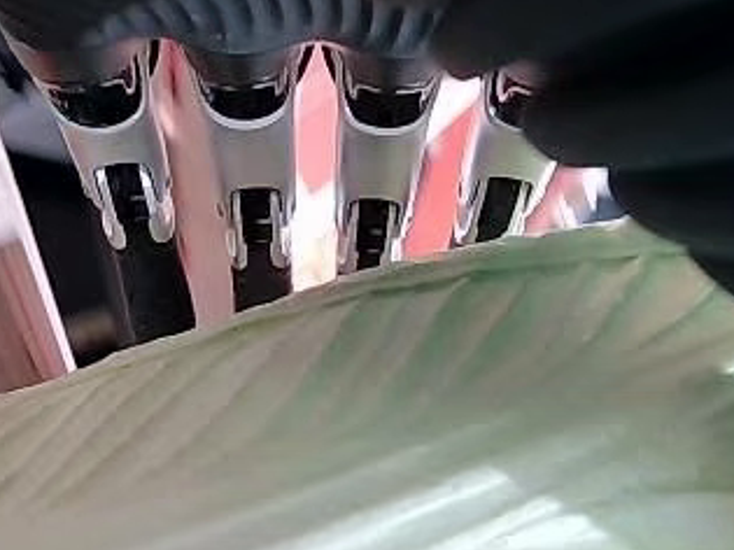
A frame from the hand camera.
camera range to the point at <122, 129> (inches):
4.8
depth of the point at <660, 499> (inches):
3.9
depth to the point at <325, 497> (inches):
3.5
depth at the point at <544, 327> (inches):
4.3
closest between the point at <567, 262> and the point at <264, 17>:
point at <264, 17>
